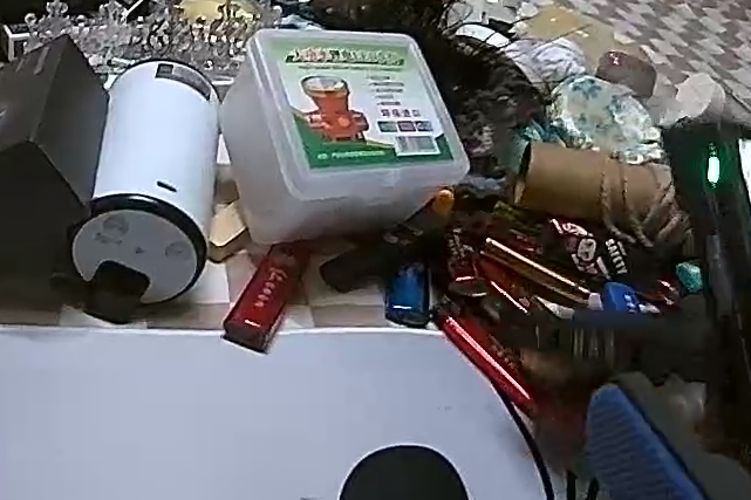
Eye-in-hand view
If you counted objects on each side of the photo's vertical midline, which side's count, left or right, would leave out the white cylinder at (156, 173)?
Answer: Right
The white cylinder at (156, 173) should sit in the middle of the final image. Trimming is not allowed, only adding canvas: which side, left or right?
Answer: Left
